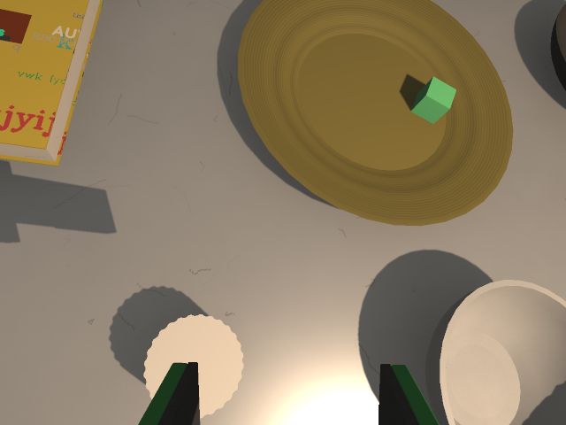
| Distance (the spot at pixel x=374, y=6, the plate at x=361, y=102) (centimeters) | 8.1 |
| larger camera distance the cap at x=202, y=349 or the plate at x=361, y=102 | plate |
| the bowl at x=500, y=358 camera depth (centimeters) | 21.4 |
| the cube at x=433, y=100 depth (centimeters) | 24.4 |
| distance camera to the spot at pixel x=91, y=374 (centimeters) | 16.9 |
